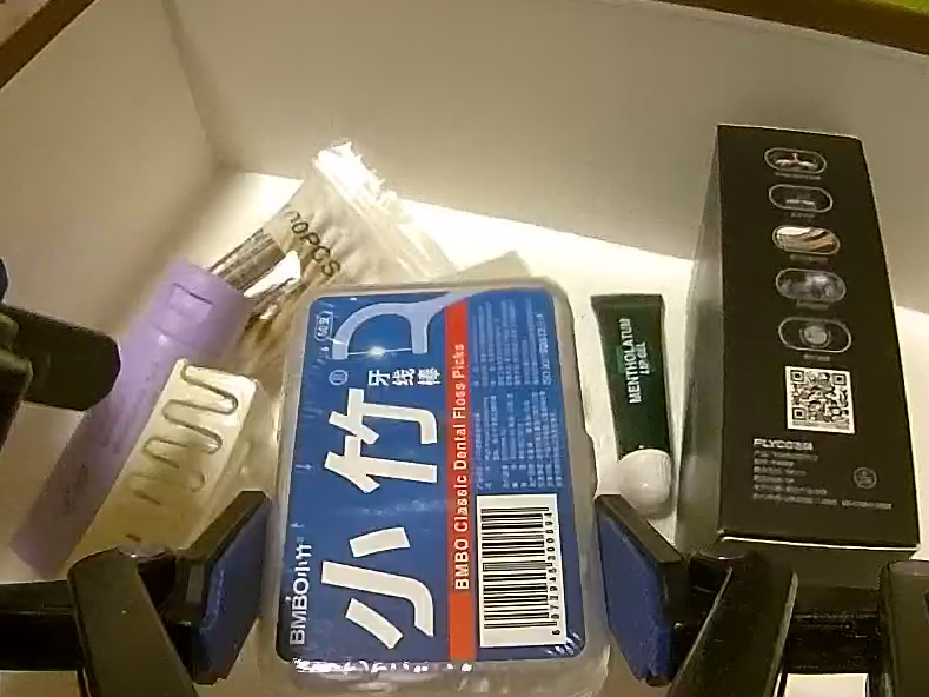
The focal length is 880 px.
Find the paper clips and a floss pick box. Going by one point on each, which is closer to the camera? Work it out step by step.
Paper clips: at (186, 430), depth ≈ 22.9 cm
Floss pick box: at (445, 500), depth ≈ 13.0 cm
Depths: 13.0 < 22.9
Closer to the camera: floss pick box
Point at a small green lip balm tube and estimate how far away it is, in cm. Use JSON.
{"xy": [634, 395], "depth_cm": 26.2}
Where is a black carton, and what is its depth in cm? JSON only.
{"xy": [798, 347], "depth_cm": 18.5}
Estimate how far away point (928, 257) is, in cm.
25.8
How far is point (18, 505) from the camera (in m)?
0.269
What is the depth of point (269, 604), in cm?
12.2
